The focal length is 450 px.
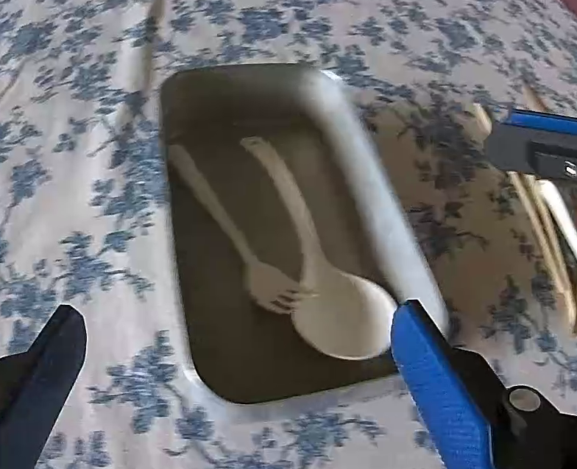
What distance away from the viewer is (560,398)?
243mm

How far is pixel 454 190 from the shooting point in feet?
1.059

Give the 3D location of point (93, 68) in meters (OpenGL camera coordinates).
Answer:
(-0.161, 0.138, -0.335)

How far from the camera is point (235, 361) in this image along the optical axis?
23.0 centimetres

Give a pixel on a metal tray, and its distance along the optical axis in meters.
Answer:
(377,196), 0.255 meters

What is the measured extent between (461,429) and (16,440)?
8.7 centimetres

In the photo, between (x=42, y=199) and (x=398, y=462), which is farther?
(x=42, y=199)

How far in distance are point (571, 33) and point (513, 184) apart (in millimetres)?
422

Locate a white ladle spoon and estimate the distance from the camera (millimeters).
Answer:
(330,300), 234 millimeters

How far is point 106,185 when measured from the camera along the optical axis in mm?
275

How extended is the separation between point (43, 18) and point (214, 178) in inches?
10.86

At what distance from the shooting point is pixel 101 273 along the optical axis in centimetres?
24.4

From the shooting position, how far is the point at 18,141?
28.2 cm

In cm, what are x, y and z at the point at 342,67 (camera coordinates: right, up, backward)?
(5.0, 14.6, -38.1)

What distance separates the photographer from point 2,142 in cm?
27.9

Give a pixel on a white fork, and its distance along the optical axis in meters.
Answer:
[234,233], 0.264 meters

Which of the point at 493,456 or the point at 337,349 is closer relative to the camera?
the point at 493,456

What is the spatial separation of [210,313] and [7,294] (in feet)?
0.392

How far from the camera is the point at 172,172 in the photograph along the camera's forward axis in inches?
11.02

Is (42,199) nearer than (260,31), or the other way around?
(42,199)
